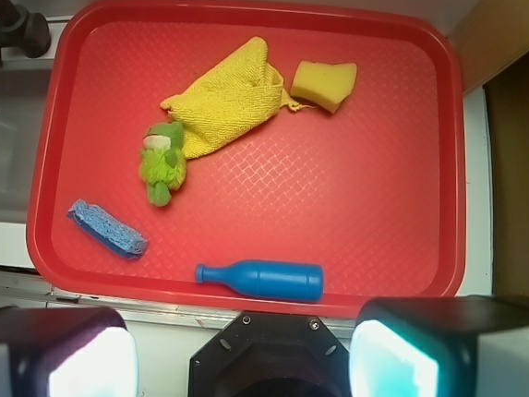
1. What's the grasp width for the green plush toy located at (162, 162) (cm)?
About 4.1 cm
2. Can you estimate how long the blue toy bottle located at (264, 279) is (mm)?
About 113 mm
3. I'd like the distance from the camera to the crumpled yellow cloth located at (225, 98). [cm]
About 28.7 cm
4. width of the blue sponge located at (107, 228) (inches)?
About 1.0 in
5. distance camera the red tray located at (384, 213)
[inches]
About 11.5 in
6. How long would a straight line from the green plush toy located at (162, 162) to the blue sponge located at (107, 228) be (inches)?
About 3.1 in
